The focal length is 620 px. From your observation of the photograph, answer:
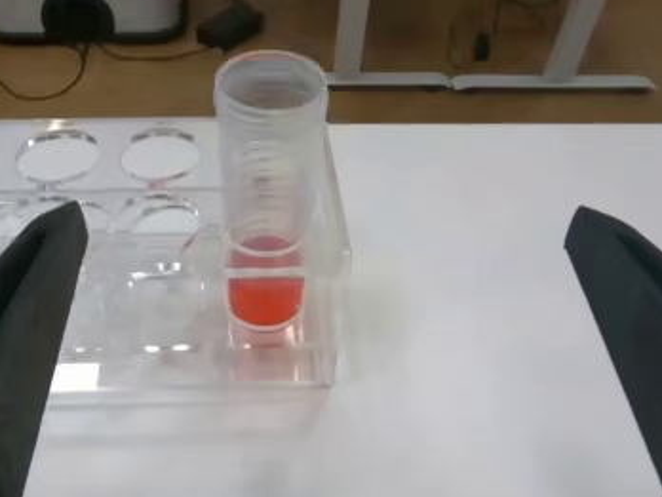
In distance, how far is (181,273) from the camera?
23.8 cm

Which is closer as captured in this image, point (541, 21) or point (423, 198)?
point (423, 198)

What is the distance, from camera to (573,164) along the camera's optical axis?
0.347 meters

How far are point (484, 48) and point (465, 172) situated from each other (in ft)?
5.565

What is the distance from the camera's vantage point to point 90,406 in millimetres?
215

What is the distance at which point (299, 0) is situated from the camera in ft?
6.785

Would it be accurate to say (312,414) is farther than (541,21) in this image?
No

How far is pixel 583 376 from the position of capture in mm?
250

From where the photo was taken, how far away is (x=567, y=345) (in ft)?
0.851

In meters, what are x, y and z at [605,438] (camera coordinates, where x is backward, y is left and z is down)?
(-0.232, -0.099, 0.069)

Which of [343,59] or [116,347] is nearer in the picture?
[116,347]

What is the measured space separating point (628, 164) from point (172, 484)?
29.2cm

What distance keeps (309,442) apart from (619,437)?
11.4cm

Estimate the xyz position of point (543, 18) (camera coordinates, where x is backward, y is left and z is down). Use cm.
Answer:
(-213.4, -71.1, -77.7)

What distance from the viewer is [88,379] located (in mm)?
224

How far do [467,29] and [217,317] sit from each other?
6.514 ft

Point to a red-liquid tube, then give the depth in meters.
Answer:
[269, 195], 0.176 meters

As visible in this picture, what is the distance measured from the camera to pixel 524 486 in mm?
215

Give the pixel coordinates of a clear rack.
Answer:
(137, 320)
